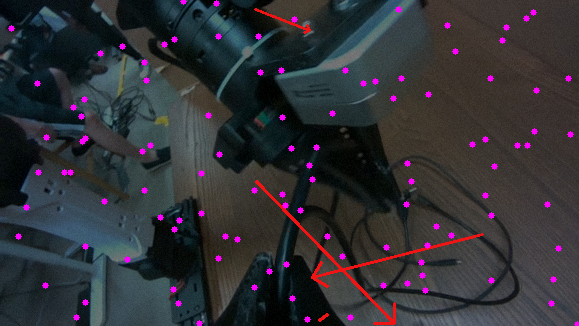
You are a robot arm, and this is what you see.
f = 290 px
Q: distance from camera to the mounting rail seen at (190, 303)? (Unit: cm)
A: 52
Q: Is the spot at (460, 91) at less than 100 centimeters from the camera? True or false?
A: True.
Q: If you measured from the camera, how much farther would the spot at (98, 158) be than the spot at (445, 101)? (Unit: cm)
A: 184
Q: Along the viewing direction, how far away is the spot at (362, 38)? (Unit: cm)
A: 9
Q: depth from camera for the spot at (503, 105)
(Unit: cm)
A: 52
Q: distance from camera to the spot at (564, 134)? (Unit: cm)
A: 46
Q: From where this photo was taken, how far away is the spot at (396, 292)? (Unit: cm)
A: 44
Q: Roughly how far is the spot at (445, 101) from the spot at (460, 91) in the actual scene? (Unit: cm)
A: 4
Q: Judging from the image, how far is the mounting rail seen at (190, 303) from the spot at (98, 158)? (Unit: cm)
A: 236
